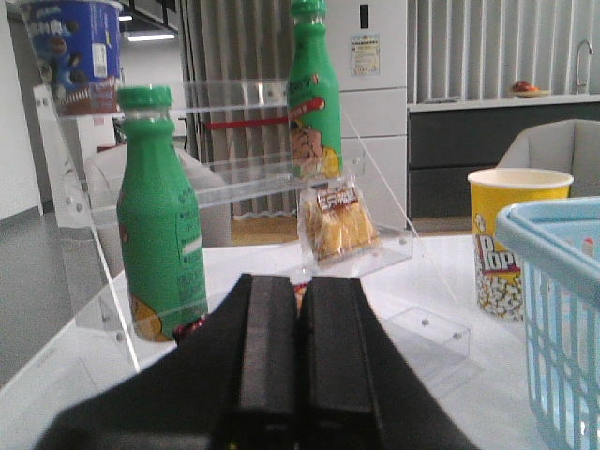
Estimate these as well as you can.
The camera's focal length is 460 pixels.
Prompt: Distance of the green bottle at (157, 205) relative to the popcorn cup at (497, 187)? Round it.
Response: They're about 40 cm apart.

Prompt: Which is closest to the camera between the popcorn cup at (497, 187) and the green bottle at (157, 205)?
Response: The green bottle is the nearer one.

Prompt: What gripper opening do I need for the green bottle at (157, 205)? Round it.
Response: Looks like 6 cm.

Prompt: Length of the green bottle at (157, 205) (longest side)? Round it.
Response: It comes to about 20 cm.

